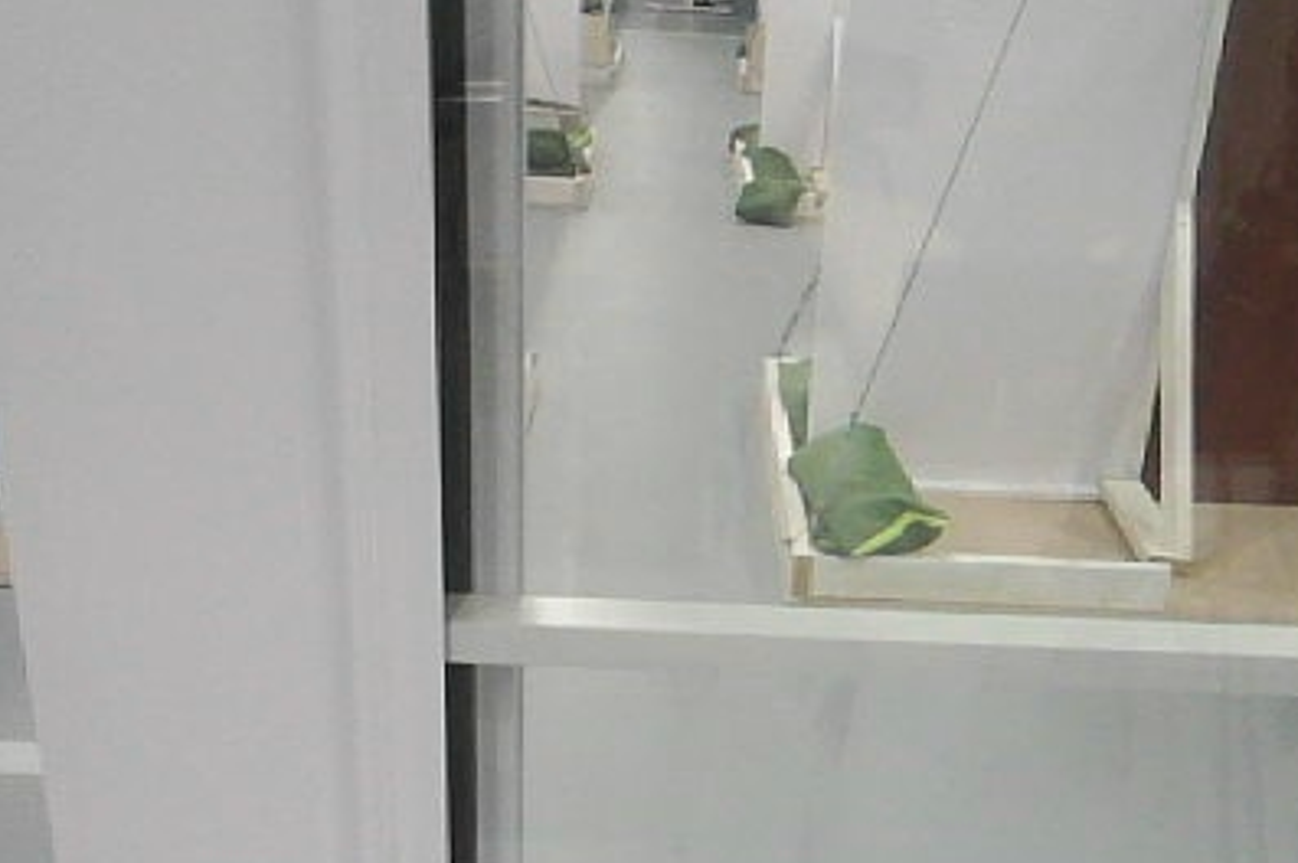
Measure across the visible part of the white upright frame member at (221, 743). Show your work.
True span ≈ 7.9 cm
Endpoints: (40, 749), (442, 737)
Span in pixels = √((442 - 40)² + (749 - 737)²) = 402 px
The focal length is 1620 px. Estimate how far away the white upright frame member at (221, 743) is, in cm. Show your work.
Depth = focal length · true span / span in pixels = 1620 · 7.9 / 402 = 31.8 cm
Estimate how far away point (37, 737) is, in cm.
32.4
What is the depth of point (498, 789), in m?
0.334
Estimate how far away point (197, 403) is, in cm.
29.1
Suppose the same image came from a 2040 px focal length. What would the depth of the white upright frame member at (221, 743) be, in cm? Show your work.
Depth = focal length · true span / span in pixels = 2040 · 7.9 / 402 = 40.1 cm
